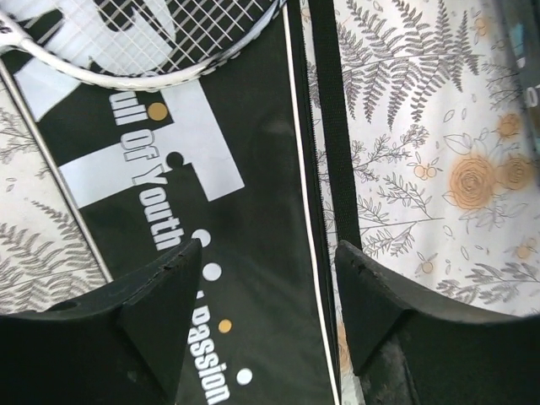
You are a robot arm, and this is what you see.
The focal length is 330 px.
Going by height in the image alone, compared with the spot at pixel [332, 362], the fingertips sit higher.
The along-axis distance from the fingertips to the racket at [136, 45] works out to 0.13 m.
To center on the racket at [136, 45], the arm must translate left.
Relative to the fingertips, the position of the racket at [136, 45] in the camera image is higher.
